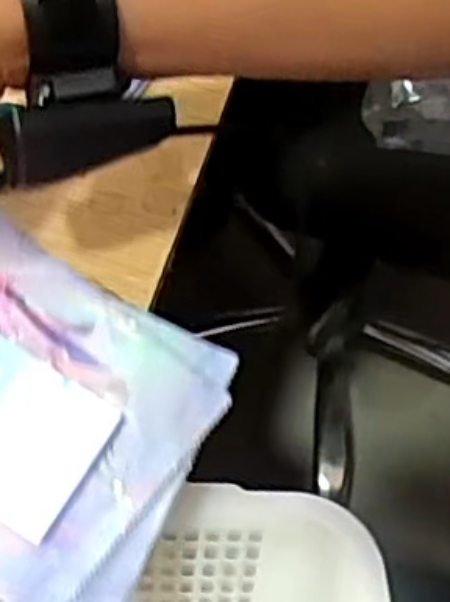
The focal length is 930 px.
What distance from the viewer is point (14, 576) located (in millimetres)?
347

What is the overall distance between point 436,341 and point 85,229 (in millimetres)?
911

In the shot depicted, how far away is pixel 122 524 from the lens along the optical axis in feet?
1.180

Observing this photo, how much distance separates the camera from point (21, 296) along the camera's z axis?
0.386 meters

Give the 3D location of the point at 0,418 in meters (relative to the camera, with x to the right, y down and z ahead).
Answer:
(-0.090, 0.047, 0.368)

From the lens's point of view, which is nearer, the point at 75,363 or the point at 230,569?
the point at 75,363

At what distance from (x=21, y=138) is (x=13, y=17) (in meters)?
0.046

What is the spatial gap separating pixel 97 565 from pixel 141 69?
0.651 feet

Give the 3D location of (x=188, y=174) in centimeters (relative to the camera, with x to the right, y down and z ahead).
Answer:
(-2.0, -6.8, 50.0)

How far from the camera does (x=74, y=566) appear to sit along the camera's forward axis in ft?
1.150

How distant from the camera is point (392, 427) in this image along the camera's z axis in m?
1.321

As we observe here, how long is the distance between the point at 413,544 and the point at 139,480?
99.6 centimetres

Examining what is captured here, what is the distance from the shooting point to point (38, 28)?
0.347 m

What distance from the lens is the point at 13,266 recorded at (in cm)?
39.0

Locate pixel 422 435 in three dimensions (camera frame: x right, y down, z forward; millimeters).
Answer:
(272, 187, 1329)

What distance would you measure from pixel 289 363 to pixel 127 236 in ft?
2.750

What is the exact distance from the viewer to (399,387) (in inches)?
52.22

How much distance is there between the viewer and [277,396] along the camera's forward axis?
130.4cm

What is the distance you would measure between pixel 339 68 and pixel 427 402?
0.992 m

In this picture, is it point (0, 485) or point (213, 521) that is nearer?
point (0, 485)
